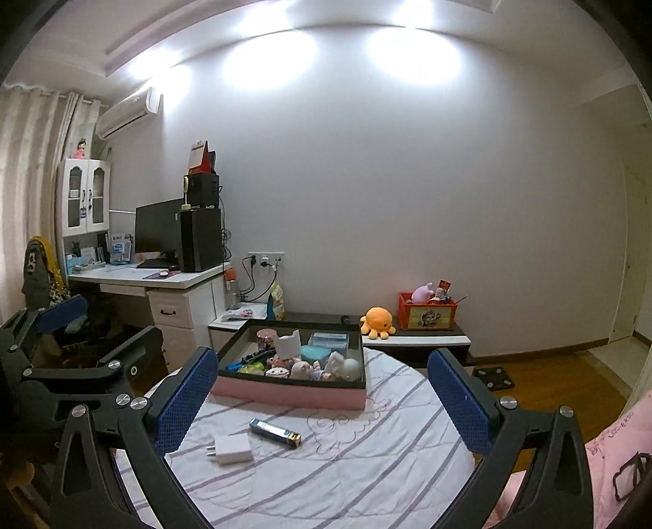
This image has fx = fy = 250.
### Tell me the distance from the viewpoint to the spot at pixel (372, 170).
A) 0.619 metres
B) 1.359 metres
B

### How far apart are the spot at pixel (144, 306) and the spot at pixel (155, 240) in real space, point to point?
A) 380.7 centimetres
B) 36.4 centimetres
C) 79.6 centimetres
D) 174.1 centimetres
C

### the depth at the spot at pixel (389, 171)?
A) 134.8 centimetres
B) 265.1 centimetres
A

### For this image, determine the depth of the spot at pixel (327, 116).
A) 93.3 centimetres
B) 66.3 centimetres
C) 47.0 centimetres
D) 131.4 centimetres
D

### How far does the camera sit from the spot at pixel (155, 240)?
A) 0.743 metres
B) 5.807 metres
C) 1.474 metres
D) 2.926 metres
C

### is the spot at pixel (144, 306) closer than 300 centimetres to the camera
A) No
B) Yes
B

